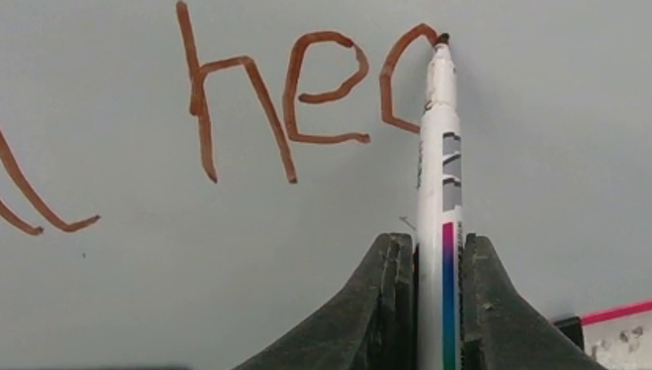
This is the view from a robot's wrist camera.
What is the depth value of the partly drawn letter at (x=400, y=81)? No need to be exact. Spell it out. eight inches
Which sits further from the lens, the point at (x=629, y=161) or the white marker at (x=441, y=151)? the point at (x=629, y=161)
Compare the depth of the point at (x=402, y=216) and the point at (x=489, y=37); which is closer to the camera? the point at (x=489, y=37)
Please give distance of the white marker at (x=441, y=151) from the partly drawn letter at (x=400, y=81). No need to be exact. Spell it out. two inches
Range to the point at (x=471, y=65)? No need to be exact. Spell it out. eight inches
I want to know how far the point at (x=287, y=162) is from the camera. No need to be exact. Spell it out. nine inches
